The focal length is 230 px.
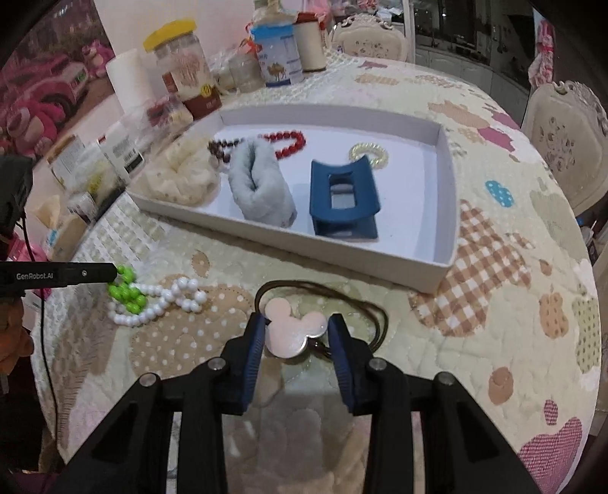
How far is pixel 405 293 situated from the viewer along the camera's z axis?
13.9cm

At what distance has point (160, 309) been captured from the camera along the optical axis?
158mm

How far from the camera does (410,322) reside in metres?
0.128

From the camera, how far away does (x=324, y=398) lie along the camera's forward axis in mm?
114

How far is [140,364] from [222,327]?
3.23 inches

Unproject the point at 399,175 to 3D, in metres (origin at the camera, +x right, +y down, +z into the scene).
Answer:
(0.103, -0.081, 0.197)

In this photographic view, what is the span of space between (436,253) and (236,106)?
0.473 m

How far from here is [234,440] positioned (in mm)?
106

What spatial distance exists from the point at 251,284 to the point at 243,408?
0.106 meters

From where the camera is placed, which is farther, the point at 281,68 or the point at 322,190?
the point at 281,68

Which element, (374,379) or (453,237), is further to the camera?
(453,237)

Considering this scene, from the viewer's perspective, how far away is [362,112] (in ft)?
0.774

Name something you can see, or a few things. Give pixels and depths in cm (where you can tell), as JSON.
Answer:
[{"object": "red bead bracelet", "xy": [288, 144]}, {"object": "white tray", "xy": [444, 212], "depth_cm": 15.0}, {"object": "clear coil tie", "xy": [372, 149]}, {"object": "grey scrunchie", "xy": [262, 189], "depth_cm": 15.3}, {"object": "brown cord", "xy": [364, 308]}, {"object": "dark bead bracelet", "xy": [220, 147]}]

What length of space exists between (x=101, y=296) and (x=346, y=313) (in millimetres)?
246

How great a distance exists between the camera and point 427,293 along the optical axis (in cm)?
13.5

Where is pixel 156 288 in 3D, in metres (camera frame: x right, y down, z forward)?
(-0.115, 0.024, 0.170)

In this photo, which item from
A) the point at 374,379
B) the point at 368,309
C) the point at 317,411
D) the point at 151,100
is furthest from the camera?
the point at 151,100

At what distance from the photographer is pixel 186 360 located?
13.9 centimetres
